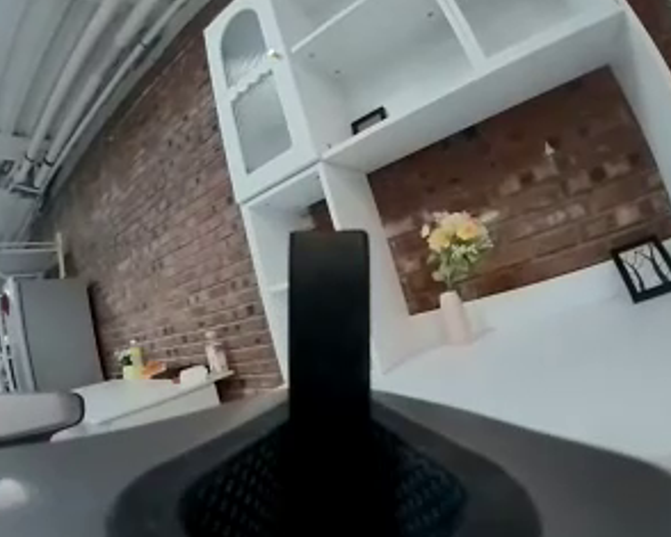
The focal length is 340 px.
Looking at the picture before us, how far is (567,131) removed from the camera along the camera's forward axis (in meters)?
0.73

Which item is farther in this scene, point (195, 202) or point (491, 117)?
point (195, 202)

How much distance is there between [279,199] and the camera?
924 mm

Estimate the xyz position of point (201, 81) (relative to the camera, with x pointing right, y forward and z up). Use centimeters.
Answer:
(-65.4, 144.5, 89.4)

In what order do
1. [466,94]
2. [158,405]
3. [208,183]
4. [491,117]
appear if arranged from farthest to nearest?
1. [208,183]
2. [158,405]
3. [491,117]
4. [466,94]

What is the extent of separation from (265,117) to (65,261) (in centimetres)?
298.4

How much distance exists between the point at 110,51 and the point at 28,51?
83.4cm

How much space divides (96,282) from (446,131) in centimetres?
257.7

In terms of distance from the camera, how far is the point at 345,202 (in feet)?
2.66

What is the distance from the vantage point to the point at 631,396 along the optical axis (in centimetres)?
32.0

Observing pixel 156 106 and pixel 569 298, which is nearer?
pixel 569 298

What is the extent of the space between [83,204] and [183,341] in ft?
5.46

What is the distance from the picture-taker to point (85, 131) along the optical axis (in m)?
2.15

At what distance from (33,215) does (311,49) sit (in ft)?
13.30

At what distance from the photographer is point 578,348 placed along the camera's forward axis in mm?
501

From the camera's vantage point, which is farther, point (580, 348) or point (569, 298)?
point (569, 298)

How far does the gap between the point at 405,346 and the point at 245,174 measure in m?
0.61

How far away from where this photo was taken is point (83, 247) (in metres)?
2.40

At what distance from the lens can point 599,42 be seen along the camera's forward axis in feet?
1.59

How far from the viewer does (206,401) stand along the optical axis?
131.4cm

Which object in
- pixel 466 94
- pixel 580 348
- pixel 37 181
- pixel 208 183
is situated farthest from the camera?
pixel 37 181

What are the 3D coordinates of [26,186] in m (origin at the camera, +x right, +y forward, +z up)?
(-2.884, 2.486, 0.666)

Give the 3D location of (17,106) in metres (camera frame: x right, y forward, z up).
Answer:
(-2.554, 1.939, 1.195)
